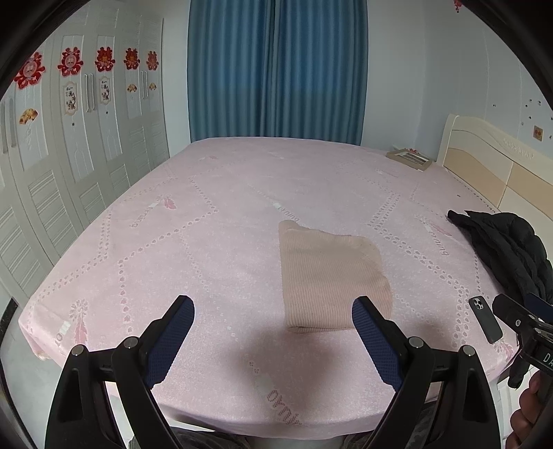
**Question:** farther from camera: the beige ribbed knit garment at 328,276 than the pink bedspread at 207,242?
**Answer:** no

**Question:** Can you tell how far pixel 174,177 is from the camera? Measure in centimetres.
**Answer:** Somewhere near 89.1 cm.

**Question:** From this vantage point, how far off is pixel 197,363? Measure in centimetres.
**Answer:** Somewhere near 28.0 cm.

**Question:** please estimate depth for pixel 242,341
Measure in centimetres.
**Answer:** 31.7 cm, roughly.

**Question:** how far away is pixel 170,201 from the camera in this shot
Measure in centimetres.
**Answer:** About 70.3 cm.

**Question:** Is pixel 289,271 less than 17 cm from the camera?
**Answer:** no

